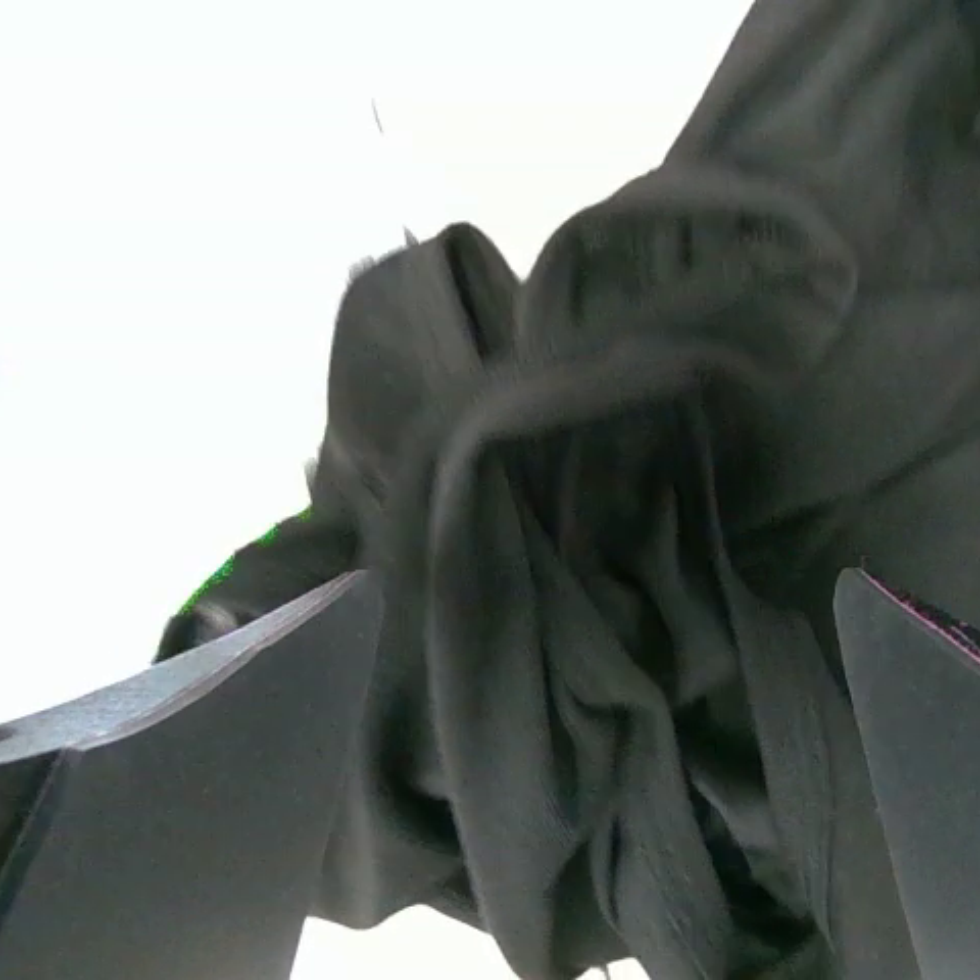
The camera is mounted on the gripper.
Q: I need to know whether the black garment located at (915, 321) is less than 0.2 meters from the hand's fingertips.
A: yes
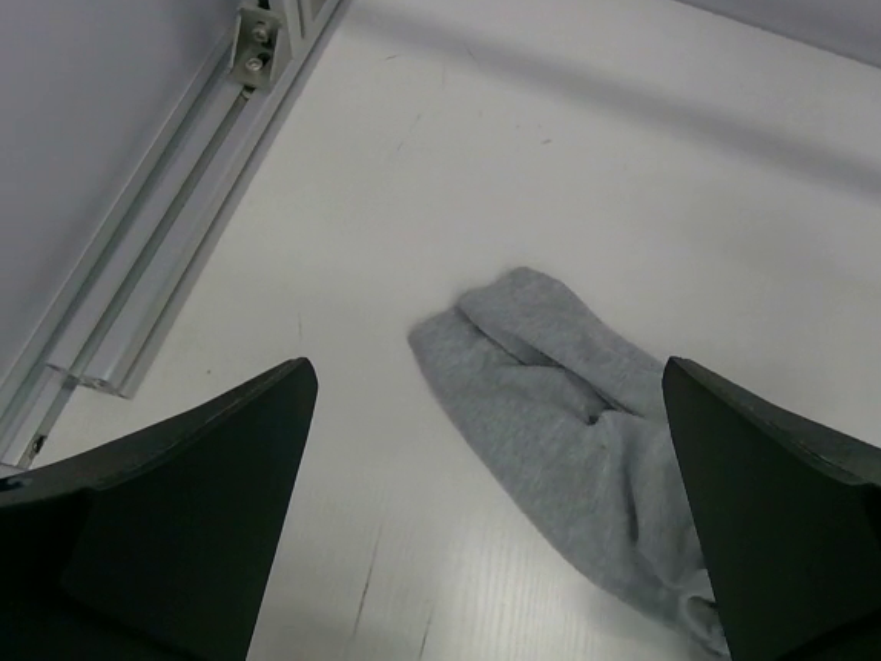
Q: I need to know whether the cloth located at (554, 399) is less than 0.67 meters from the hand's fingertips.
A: yes
